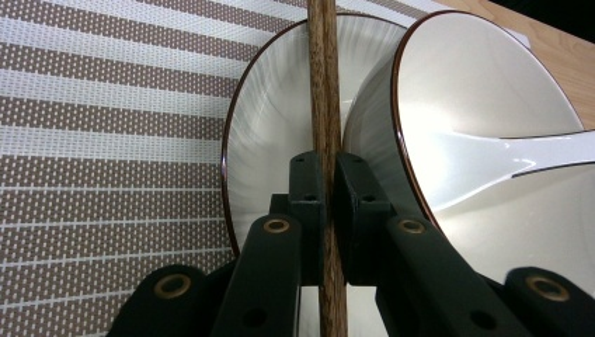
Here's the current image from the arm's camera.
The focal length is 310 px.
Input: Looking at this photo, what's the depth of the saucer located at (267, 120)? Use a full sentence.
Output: The distance from the camera to the saucer located at (267, 120) is 13.8 cm.
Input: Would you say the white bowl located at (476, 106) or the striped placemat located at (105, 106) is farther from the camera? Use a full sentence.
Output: Comparing the striped placemat located at (105, 106) and the white bowl located at (476, 106), the more distant object is the white bowl.
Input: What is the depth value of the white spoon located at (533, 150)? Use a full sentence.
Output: The camera is separated from the white spoon located at (533, 150) by 13.3 cm.
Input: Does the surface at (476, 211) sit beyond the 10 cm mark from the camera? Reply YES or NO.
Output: YES.
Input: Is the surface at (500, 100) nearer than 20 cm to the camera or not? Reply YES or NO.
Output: YES.
